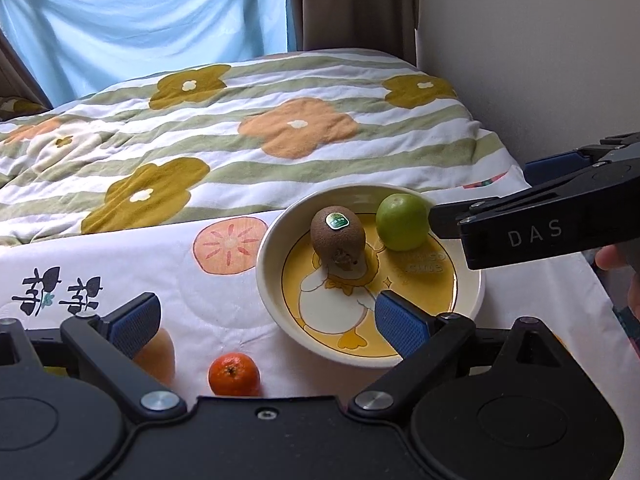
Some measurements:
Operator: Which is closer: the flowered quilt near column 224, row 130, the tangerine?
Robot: The tangerine.
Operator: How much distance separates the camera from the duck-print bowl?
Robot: 30.3cm.
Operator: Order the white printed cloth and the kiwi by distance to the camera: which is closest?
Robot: The kiwi.
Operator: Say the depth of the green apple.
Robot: 31.5cm.
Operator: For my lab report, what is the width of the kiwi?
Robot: 5.0cm.
